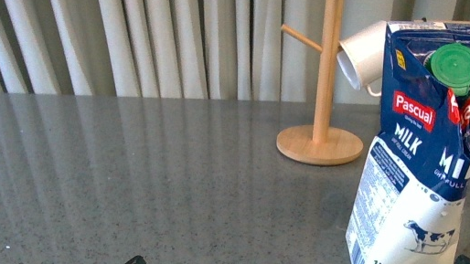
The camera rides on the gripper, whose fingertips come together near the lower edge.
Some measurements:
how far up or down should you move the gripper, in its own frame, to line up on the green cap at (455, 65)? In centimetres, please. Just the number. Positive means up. 2.2
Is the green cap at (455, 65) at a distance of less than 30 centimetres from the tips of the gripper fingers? Yes
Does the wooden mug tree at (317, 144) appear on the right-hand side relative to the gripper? Yes
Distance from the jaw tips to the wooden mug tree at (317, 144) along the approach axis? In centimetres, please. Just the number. 40.8
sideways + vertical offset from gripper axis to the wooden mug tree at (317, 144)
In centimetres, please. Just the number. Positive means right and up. 7.2, -14.4
